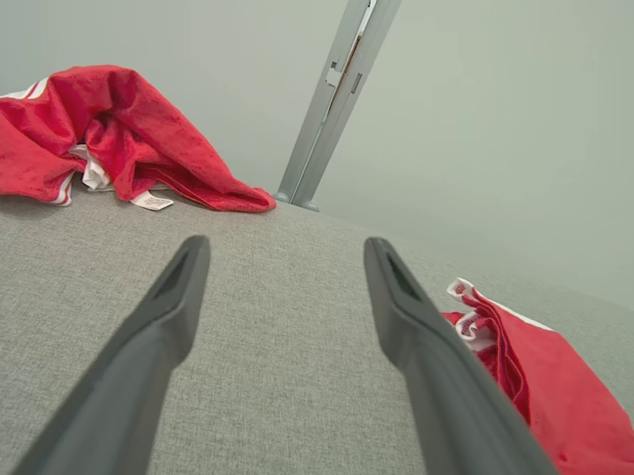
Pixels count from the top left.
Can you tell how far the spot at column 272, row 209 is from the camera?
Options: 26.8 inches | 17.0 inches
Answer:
17.0 inches
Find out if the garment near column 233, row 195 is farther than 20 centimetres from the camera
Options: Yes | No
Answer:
Yes
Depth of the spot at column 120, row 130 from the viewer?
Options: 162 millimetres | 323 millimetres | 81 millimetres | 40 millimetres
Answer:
323 millimetres
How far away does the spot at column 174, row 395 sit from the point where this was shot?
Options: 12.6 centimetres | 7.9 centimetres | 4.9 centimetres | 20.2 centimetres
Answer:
20.2 centimetres
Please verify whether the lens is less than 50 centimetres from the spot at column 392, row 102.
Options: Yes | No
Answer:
No
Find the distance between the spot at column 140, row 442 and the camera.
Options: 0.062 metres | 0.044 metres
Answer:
0.062 metres
